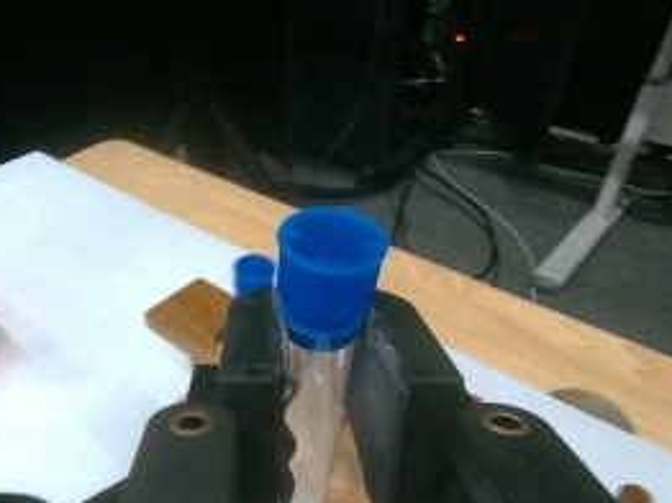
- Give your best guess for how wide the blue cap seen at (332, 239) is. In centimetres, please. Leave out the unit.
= 1.2
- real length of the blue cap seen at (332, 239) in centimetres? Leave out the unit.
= 1.9
